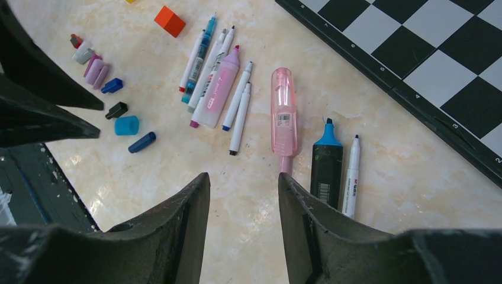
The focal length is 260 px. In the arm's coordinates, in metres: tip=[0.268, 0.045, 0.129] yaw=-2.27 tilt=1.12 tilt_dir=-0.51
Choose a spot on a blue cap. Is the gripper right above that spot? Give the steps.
Blue cap: pixel (126, 123)
Spot straight below the gripper: (290, 187)
Gap right in the image ≈ -0.219 m
Gap up in the image ≈ 0.088 m
Image right, in the arm's axes = (cos(yaw), sin(yaw)) = (cos(-2.27), sin(-2.27)) = (-0.644, -0.765)
Image up, in the arm's axes = (-sin(yaw), cos(yaw)) = (0.765, -0.644)
Move = gap right × image right + gap up × image up = -0.219 × (-0.644, -0.765) + 0.088 × (0.765, -0.644) = (0.208, 0.111) m
Target = tip + move = (0.268, 0.045) + (0.208, 0.111) = (0.476, 0.156) m
Distance to move = √(0.208² + 0.111²) = 0.236 m
Lined up (within 0.02 m)? 0.236 ≥ 0.02, so no
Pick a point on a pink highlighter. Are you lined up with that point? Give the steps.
Pink highlighter: pixel (283, 105)
Spot straight below the gripper: (290, 187)
Gap right in the image ≈ 0.002 m
Gap up in the image ≈ 0.079 m
Image right, in the arm's axes = (cos(yaw), sin(yaw)) = (cos(-2.27), sin(-2.27)) = (-0.644, -0.765)
Image up, in the arm's axes = (-sin(yaw), cos(yaw)) = (0.765, -0.644)
Move = gap right × image right + gap up × image up = 0.002 × (-0.644, -0.765) + 0.079 × (0.765, -0.644) = (0.059, -0.052) m
Target = tip + move = (0.268, 0.045) + (0.059, -0.052) = (0.327, -0.007) m
Distance to move = √(0.059² + (-0.052)²) = 0.079 m
Lined up (within 0.02 m)? 0.079 ≥ 0.02, so no
